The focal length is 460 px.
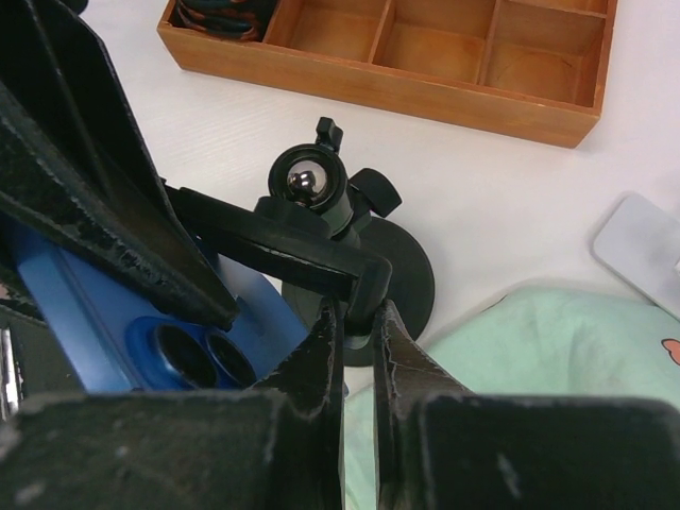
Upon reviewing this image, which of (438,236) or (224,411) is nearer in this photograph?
(224,411)

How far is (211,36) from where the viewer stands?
36.2 centimetres

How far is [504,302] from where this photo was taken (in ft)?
1.06

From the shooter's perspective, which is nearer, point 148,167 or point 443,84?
point 148,167

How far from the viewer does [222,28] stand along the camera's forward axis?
0.36 metres

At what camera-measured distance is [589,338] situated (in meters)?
0.29

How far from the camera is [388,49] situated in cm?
39.7

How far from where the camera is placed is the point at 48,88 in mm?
91

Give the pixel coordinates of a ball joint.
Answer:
[304,182]

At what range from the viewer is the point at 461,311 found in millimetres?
335

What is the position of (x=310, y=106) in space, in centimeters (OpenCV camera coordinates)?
(-2.4, -12.6, 39.2)

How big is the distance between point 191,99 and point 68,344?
375mm

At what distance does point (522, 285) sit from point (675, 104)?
0.21 m

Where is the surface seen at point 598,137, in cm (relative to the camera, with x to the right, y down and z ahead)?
(21.2, -9.6, 36.2)

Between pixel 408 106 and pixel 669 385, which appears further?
pixel 408 106

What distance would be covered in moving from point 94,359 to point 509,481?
62 mm

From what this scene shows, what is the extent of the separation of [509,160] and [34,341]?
392 mm

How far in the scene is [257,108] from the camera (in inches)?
15.60
